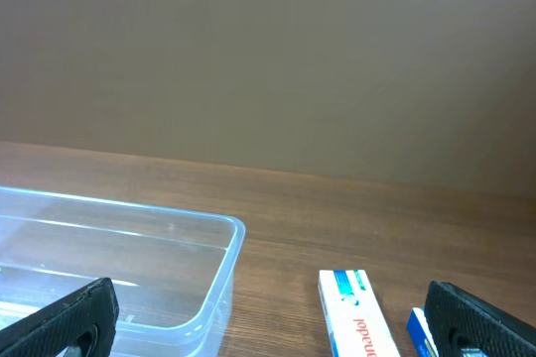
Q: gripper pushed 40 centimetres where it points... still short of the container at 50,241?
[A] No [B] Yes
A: [A]
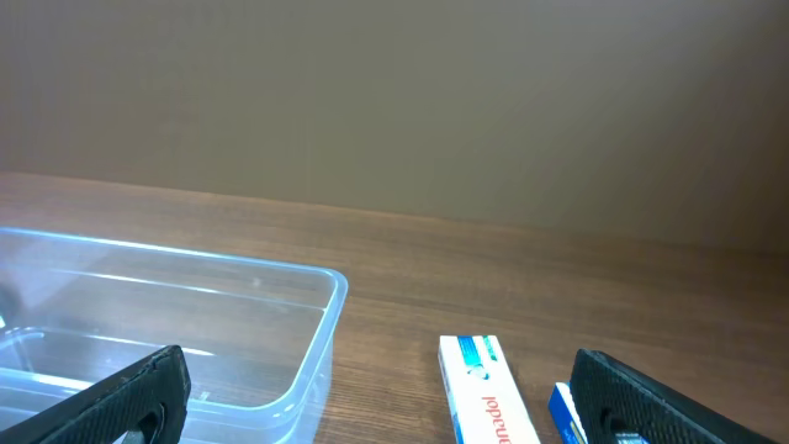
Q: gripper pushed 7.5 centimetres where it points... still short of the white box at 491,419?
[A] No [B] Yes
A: [B]
